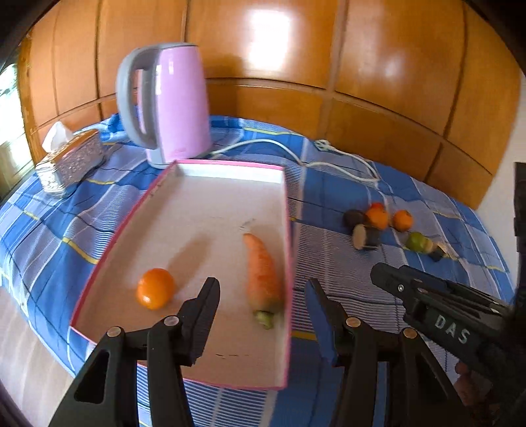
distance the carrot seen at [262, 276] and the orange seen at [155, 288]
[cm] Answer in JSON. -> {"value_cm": 9.4}
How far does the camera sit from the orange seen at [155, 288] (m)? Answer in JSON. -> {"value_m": 0.151}
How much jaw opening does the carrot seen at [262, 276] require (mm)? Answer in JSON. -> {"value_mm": 28}
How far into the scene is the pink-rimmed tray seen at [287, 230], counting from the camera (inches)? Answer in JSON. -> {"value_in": 8.2}
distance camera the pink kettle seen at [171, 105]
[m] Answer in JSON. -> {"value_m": 0.267}
